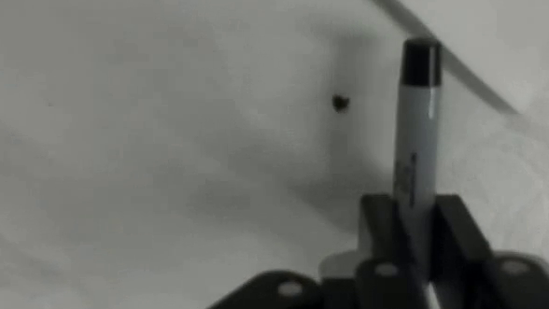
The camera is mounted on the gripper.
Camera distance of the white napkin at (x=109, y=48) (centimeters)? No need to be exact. 17 centimeters
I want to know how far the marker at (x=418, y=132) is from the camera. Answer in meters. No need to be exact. 0.16 meters
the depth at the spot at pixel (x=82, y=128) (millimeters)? 179 millimeters
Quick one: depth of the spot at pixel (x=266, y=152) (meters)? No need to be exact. 0.18 meters
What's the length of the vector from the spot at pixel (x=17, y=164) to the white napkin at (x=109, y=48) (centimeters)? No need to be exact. 4 centimeters
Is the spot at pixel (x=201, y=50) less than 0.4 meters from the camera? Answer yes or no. Yes
